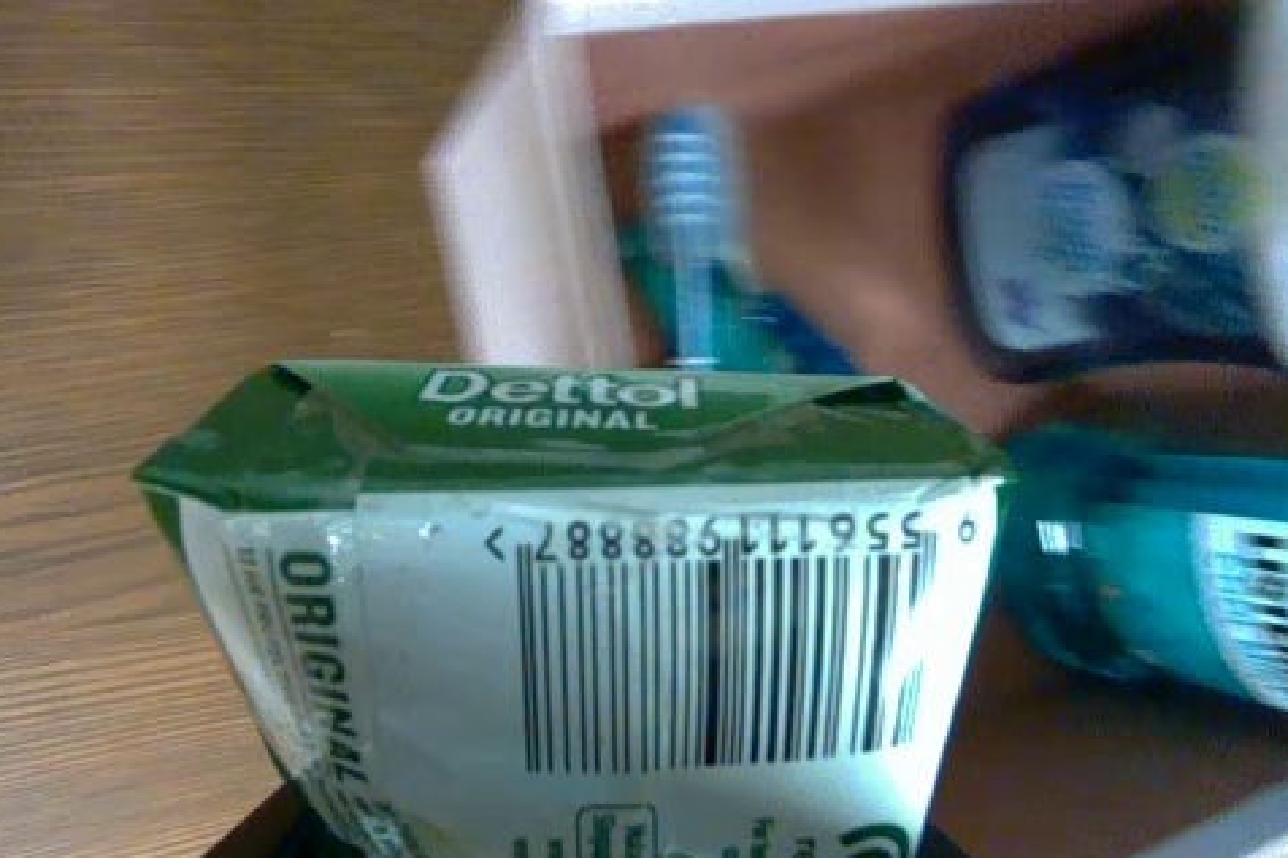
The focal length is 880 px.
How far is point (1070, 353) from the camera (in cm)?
23.0
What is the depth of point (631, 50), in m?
0.150
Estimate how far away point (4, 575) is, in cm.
19.0
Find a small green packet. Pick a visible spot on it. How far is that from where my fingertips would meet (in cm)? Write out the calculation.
Where the fingertips would meet: pixel (583, 799), depth ≈ 9.5 cm
Small green packet: pixel (593, 594), depth ≈ 6.0 cm
Forward = object depth − fingertip depth = 6.0 − 9.5 = -3.5 cm
Right of the fingertips ≈ 0.1 cm
Down from the fingertips ≈ -2.7 cm
Straight-line distance = √(forward² + right² + down²) = √((-3.5)² + 0.1² + (-2.7)²) = 4.4 cm
